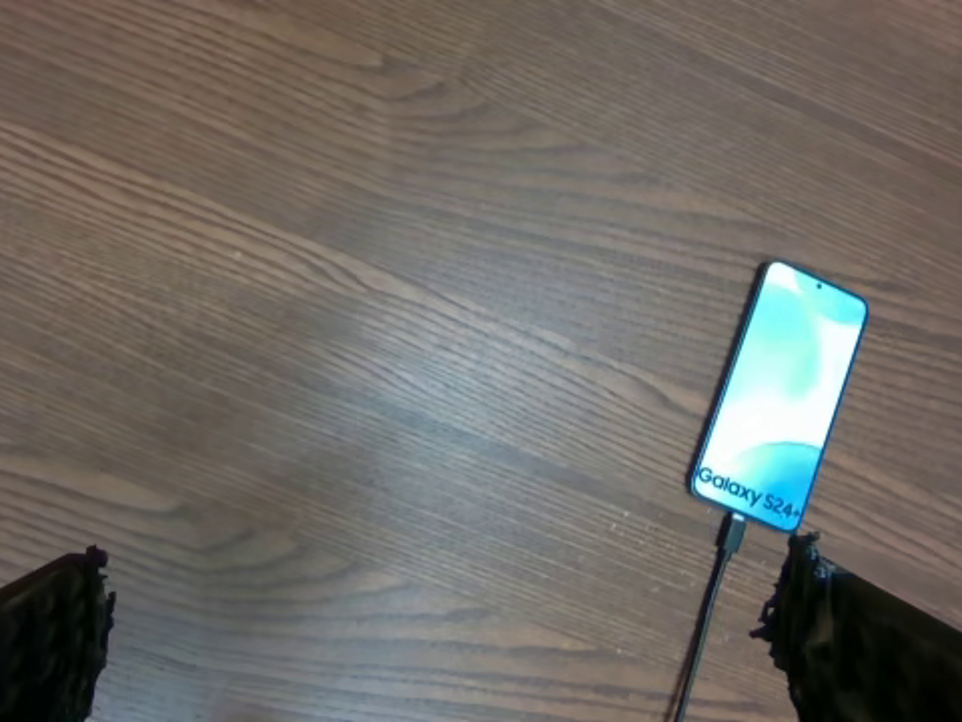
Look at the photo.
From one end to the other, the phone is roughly 15.4 centimeters.
